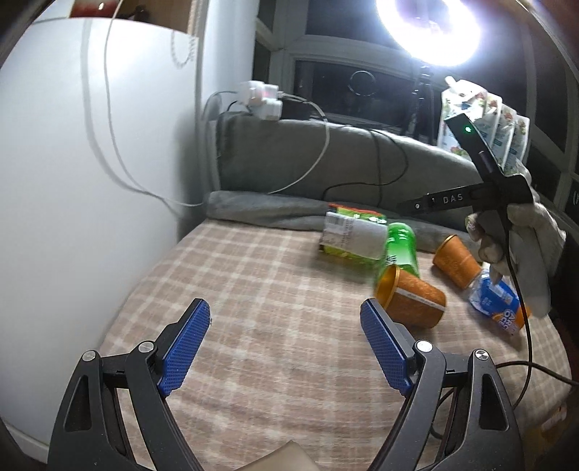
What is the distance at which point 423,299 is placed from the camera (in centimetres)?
21.2

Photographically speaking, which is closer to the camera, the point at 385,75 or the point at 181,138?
the point at 181,138

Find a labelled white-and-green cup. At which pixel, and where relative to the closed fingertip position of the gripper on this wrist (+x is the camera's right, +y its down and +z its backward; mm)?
[353,237], offset (95, -39, -172)

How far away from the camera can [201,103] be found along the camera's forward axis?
37.3 centimetres

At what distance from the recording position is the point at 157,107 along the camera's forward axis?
0.888 ft

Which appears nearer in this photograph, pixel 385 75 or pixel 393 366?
pixel 393 366

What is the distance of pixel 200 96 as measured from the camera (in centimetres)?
36.3

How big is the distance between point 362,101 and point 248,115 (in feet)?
2.82

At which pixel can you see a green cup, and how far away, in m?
[402, 243], 0.298 m

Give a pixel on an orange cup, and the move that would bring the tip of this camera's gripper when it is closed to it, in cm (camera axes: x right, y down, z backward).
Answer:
(413, 299), offset (14.2, 3.0, -8.2)

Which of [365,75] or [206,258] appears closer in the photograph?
[206,258]

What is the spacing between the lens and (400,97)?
2.796 ft

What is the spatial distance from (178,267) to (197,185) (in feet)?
0.77

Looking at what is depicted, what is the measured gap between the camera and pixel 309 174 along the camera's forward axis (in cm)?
40.7

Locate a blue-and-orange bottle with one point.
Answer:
[498, 306]

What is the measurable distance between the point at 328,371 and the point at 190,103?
1.620ft

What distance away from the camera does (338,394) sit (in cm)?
17.2

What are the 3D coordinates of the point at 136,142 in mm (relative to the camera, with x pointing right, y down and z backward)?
(-224, -147, -256)

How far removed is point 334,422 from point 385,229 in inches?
9.87

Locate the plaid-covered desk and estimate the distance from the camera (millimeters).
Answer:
(275,326), 236 millimeters

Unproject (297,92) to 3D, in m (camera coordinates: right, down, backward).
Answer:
(0.060, -0.765, -0.967)

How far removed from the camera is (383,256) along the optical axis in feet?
0.99
